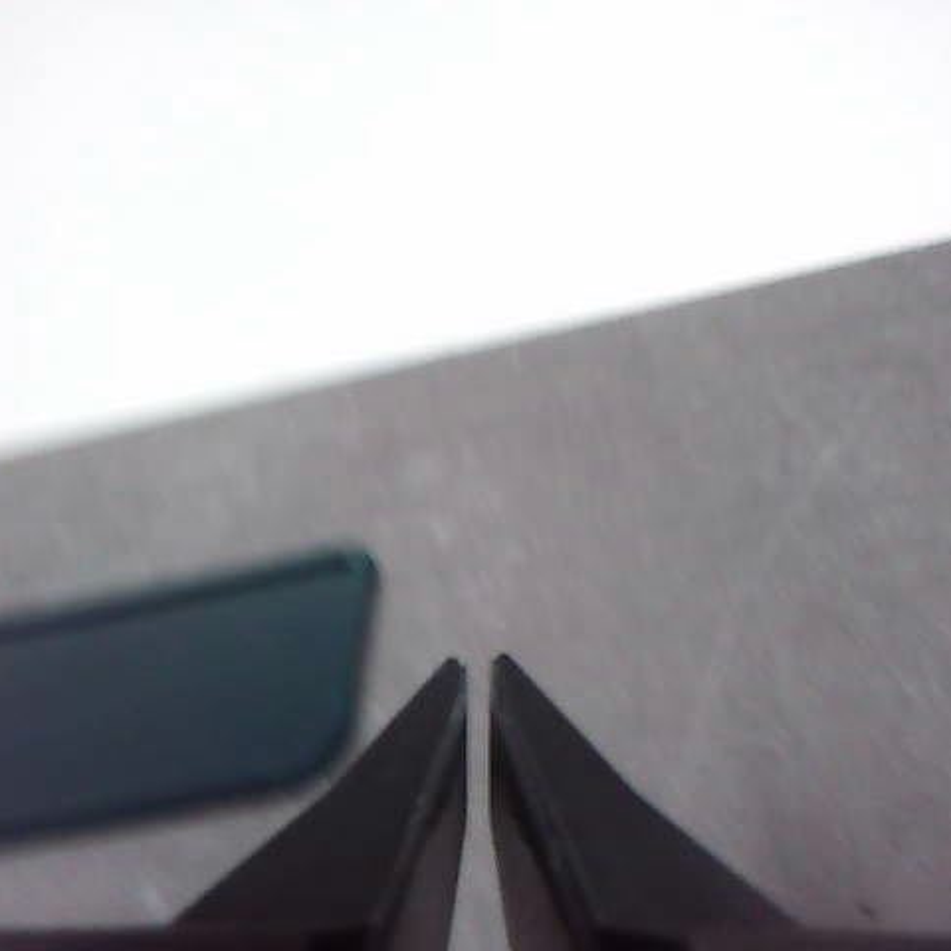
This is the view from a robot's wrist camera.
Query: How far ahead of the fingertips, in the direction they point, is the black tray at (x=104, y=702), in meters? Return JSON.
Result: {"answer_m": 0.251}
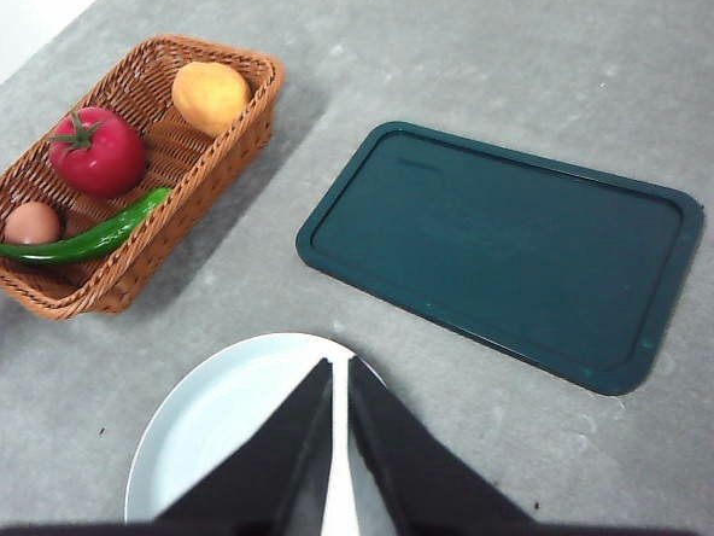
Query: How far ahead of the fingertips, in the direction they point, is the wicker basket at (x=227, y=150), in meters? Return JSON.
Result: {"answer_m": 0.348}
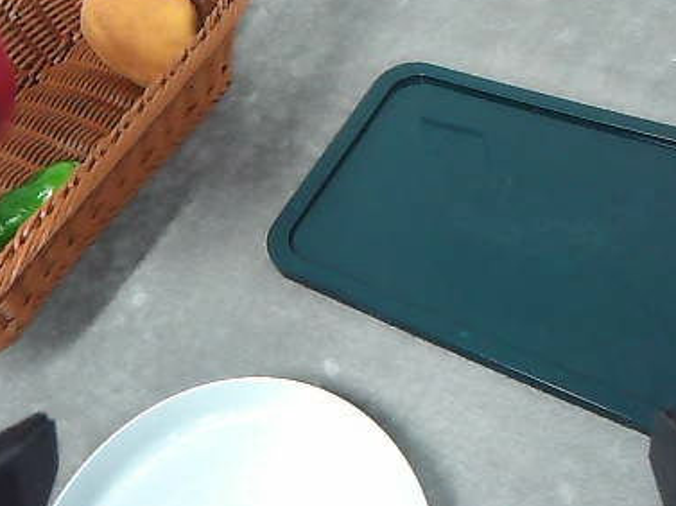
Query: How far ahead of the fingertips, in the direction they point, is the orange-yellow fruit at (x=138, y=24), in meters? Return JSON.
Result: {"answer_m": 0.395}
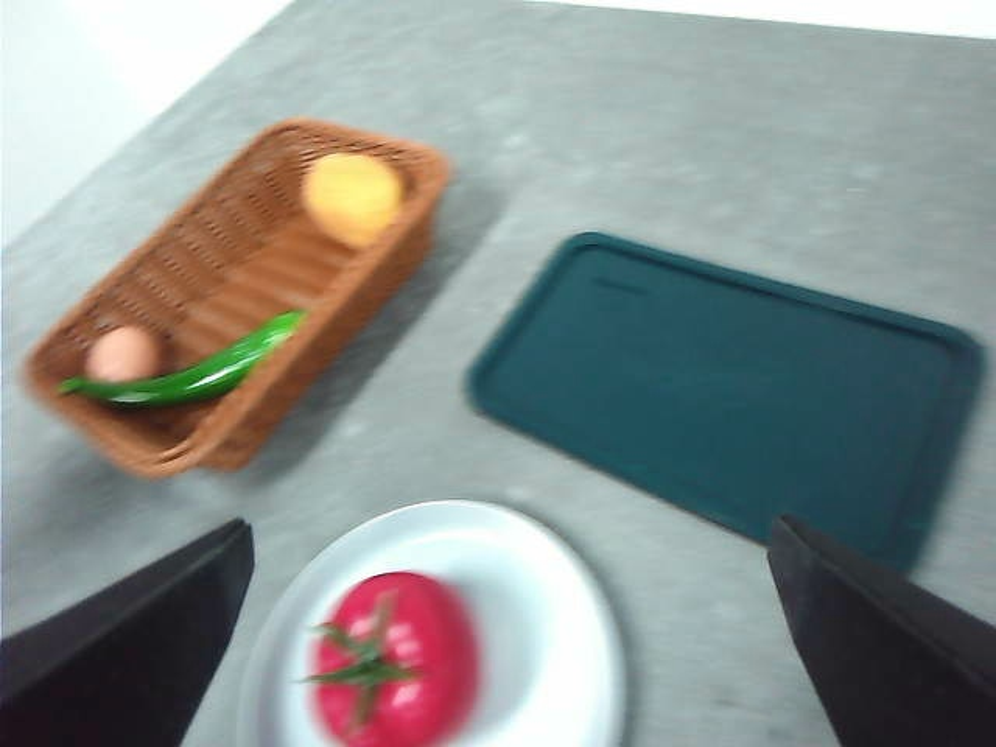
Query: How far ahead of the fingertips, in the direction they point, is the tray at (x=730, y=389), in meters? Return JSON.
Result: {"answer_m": 0.267}
